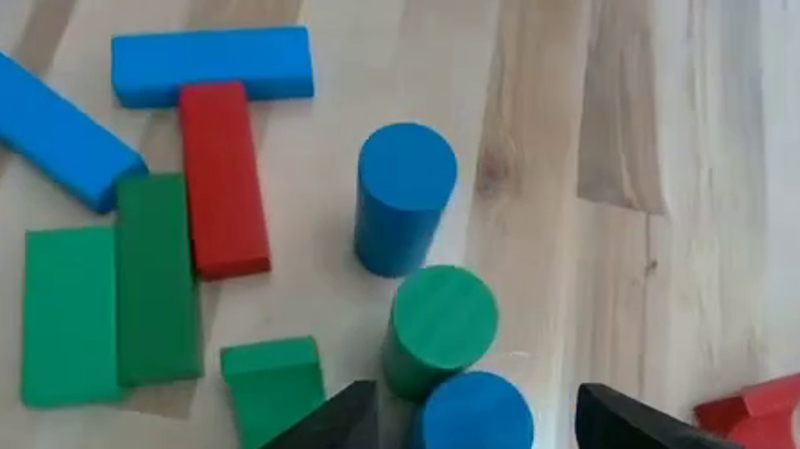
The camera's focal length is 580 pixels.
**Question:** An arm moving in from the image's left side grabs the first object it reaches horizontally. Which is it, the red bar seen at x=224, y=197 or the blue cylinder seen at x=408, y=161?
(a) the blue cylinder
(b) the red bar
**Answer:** b

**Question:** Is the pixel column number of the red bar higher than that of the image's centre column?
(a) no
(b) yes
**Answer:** a

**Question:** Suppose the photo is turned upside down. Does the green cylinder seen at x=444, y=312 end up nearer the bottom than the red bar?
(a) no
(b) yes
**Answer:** a

